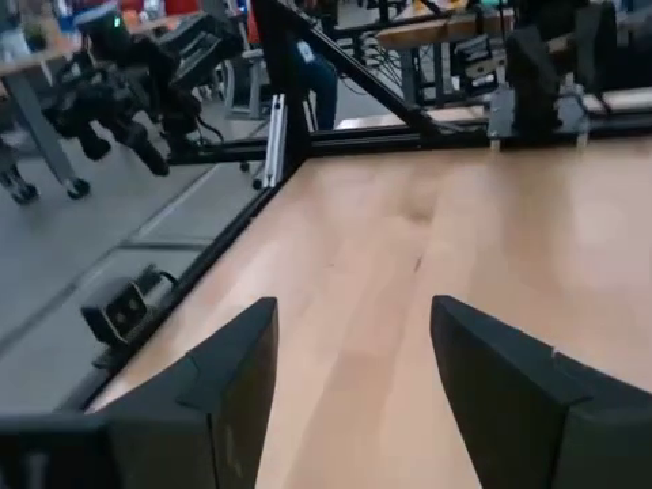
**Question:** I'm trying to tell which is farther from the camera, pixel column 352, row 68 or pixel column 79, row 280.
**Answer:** Pixel column 79, row 280

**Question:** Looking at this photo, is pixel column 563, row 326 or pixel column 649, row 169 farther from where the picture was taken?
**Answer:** Pixel column 649, row 169

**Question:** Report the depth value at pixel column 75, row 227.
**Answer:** ~317.7 cm

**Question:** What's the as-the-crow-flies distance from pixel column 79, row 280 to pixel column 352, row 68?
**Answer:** ~236.6 cm

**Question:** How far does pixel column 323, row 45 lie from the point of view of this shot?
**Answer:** ~65.3 cm

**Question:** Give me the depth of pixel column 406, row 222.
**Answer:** ~52.1 cm

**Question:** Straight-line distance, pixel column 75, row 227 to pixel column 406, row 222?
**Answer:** ~327.4 cm

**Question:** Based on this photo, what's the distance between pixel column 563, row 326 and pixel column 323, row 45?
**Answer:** ~51.0 cm

